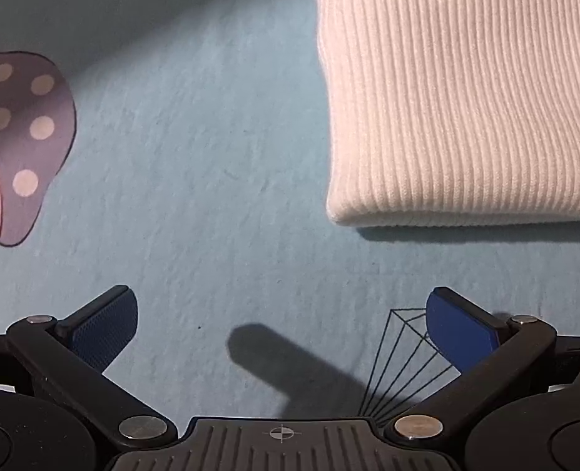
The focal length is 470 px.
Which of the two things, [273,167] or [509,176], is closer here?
[509,176]

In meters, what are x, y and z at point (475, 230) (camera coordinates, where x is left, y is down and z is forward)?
(-0.084, -0.001, 0.201)

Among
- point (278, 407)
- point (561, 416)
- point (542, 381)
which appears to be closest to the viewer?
point (561, 416)

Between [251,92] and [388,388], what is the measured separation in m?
0.15

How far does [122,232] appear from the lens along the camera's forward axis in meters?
0.20

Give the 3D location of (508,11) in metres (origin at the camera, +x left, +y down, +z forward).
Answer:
(-0.110, -0.108, 0.195)

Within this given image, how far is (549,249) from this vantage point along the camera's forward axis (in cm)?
19.6

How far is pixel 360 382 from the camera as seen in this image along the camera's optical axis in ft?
0.59

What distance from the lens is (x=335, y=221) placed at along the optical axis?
0.654ft

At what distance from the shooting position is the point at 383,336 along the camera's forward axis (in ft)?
0.61

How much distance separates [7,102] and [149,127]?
0.317ft

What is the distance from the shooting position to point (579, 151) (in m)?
0.18

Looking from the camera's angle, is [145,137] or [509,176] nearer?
[509,176]

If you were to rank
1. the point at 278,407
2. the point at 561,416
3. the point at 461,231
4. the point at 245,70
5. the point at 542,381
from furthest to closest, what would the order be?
the point at 245,70 > the point at 461,231 > the point at 278,407 > the point at 542,381 > the point at 561,416

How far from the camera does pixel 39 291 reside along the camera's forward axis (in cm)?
19.4

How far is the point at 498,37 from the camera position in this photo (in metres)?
0.20

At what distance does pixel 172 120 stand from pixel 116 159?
35mm

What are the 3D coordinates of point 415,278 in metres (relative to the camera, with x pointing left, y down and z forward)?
(-0.053, 0.019, 0.193)

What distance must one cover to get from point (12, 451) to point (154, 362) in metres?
0.13

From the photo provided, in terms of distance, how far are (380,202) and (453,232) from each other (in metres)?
0.04

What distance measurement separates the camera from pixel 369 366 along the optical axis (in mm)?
182

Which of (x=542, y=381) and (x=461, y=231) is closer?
(x=542, y=381)

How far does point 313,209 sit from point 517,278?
0.10 m
